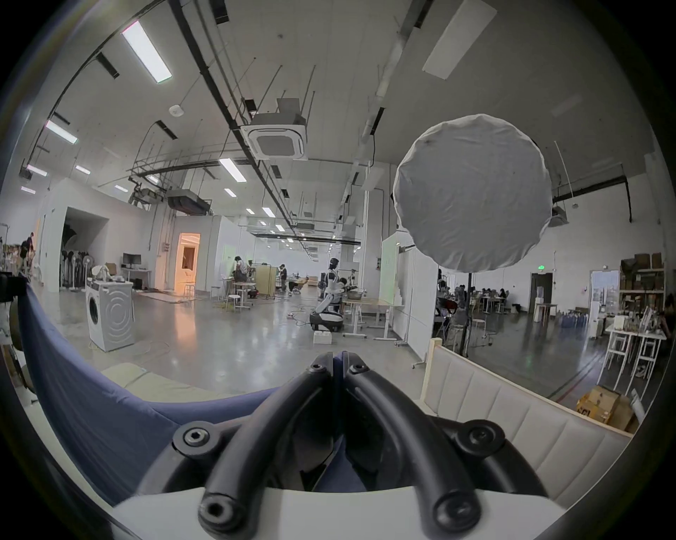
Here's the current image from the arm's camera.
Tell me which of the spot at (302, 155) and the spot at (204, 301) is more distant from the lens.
The spot at (204, 301).
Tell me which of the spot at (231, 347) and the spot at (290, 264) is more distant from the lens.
The spot at (290, 264).
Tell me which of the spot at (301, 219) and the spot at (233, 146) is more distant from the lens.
The spot at (301, 219).
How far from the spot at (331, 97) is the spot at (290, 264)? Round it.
576 cm.
